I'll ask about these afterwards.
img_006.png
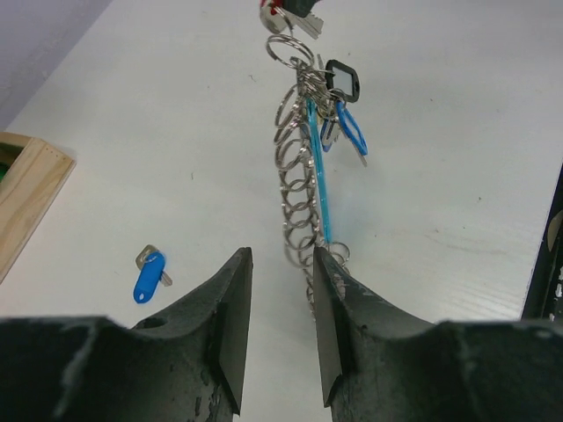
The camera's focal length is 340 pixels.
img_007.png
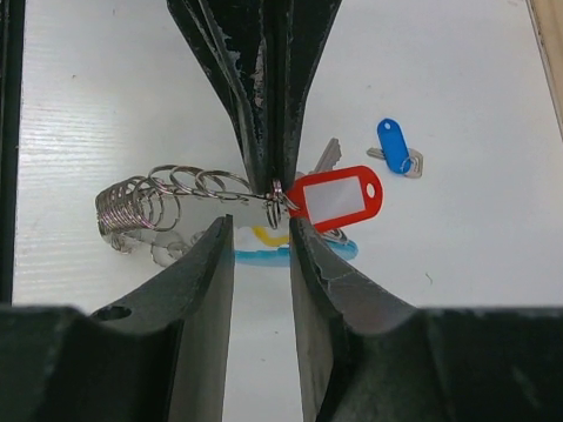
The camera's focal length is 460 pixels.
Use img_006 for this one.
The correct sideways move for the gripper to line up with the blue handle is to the left.
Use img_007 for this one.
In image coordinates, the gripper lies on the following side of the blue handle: left.
